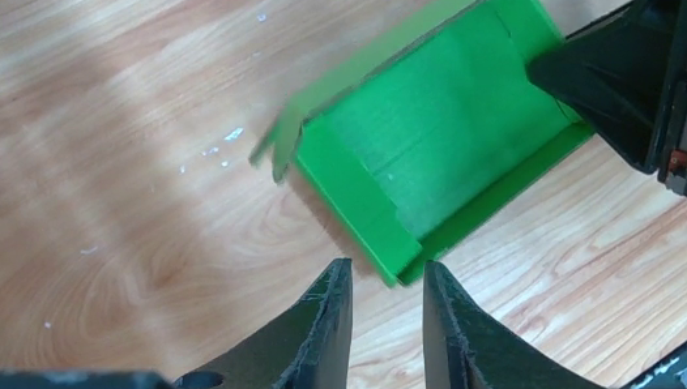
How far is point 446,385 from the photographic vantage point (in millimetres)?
83

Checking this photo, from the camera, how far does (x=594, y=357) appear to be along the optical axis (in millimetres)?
281

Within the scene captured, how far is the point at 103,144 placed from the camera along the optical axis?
251mm

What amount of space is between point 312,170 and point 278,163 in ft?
0.08

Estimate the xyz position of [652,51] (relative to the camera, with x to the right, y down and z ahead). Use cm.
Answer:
(11.2, -5.2, 19.6)

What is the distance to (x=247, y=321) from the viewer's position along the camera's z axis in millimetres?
260

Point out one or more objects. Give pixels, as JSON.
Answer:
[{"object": "lid panel", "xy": [442, 4]}]

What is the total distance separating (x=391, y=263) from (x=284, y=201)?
56 mm

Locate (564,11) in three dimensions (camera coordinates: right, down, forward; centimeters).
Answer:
(11.1, -9.2, 27.5)

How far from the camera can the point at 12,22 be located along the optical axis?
24.5 cm

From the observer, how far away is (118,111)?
25.1 cm

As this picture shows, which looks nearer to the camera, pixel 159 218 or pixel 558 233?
pixel 159 218

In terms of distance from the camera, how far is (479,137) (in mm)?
268

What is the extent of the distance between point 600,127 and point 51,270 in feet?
0.80

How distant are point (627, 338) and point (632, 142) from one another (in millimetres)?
118

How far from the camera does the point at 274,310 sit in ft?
0.86

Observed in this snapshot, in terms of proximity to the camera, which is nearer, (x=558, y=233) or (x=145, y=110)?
(x=145, y=110)
